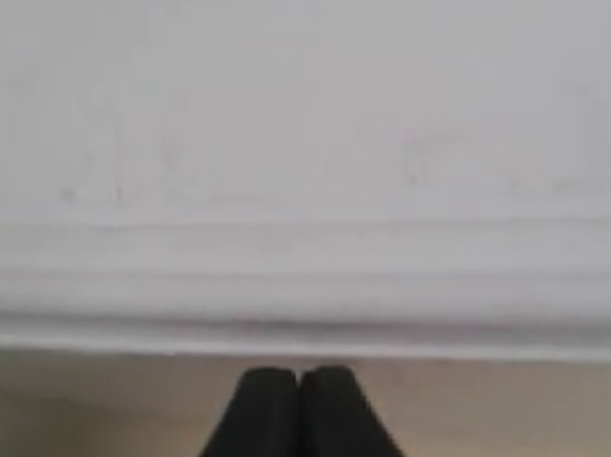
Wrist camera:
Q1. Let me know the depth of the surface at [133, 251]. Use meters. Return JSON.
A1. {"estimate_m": 0.130}

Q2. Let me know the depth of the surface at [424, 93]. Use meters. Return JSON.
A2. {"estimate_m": 0.135}

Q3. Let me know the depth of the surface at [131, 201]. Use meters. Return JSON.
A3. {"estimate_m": 0.138}

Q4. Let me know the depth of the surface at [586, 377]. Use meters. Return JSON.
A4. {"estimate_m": 0.178}

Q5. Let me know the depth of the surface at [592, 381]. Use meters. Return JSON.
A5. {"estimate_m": 0.177}

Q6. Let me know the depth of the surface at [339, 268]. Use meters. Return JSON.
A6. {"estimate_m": 0.121}

